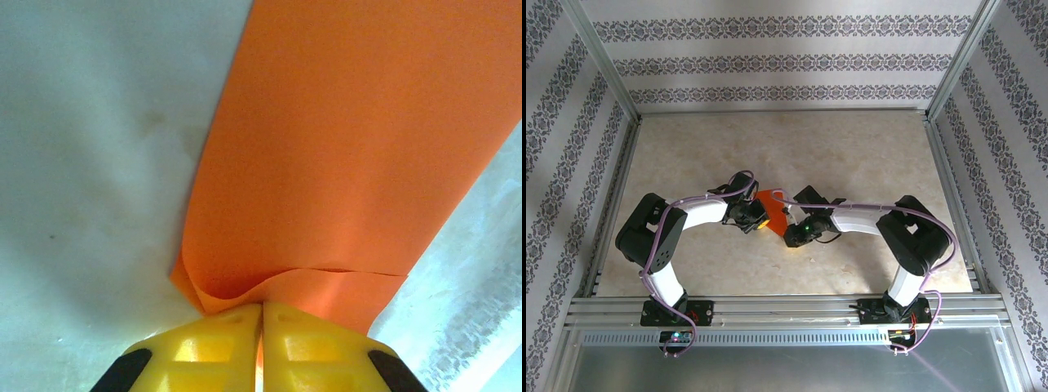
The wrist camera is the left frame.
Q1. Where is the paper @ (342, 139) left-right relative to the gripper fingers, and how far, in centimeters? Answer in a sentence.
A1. To line the gripper up with the paper @ (342, 139), it needs to move 2.0 centimeters to the right.

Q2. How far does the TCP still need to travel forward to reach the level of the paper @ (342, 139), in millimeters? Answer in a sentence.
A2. The gripper's remaining advance to be level with the paper @ (342, 139) is 5 millimeters.

